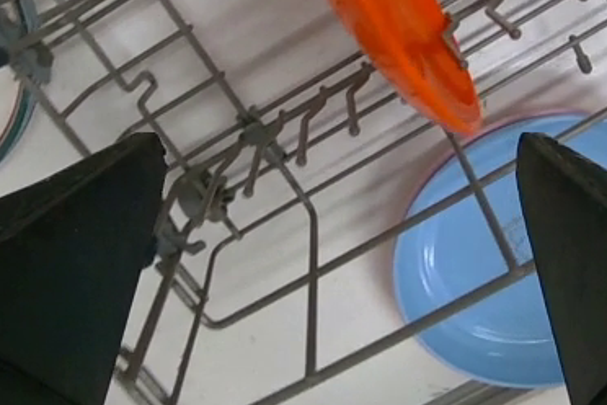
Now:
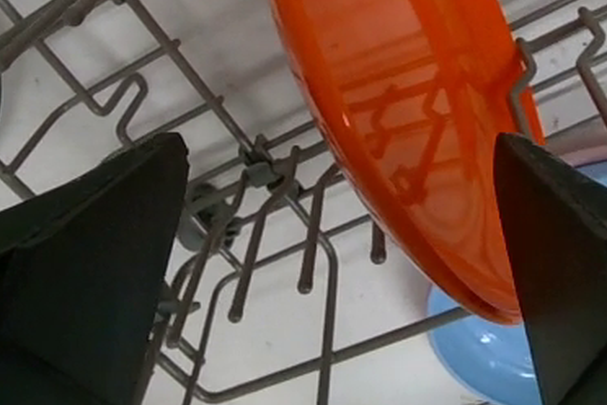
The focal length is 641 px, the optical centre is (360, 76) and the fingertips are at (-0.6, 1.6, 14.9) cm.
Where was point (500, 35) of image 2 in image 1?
[432, 10]
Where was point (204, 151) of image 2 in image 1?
[208, 120]
